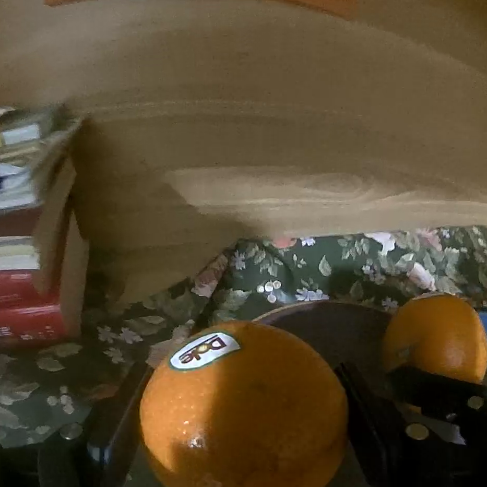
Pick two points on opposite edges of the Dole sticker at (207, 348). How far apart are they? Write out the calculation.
Real span: about 1.9 cm
Opposite edges: (171, 366), (232, 336)
Span in the image = sqrt((232 - 171)^2 + (366 - 336)^2) = 68 px
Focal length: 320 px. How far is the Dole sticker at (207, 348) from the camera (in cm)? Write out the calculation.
Depth = focal length * real span / span in the image = 320 * 1.9 / 68 = 8.9 cm
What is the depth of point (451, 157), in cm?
27.2
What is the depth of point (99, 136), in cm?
19.0
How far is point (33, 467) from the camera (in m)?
0.06
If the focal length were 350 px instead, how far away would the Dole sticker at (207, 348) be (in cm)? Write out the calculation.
Depth = focal length * real span / span in the image = 350 * 1.9 / 68 = 9.8 cm
